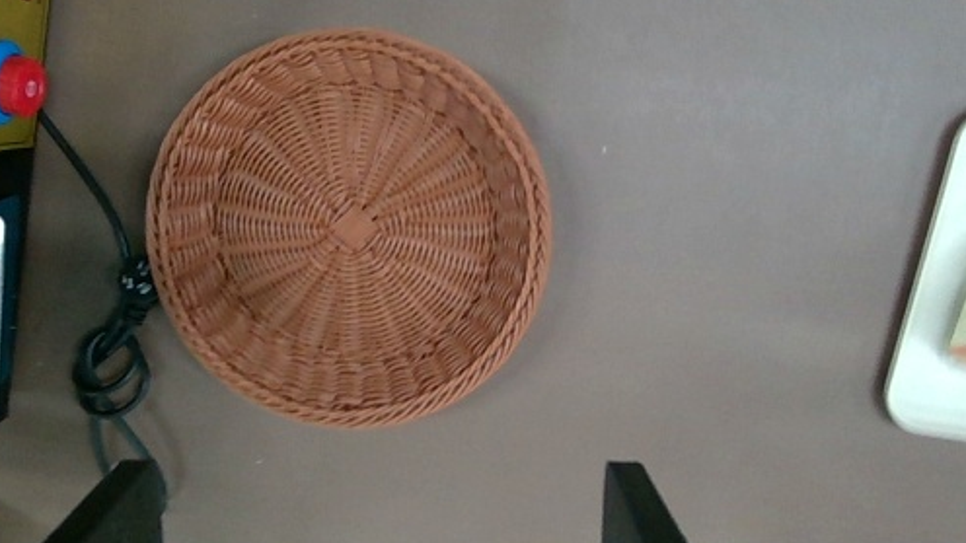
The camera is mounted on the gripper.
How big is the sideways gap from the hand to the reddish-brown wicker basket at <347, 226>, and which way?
Left: 59 mm.
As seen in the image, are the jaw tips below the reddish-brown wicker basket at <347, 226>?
Yes.
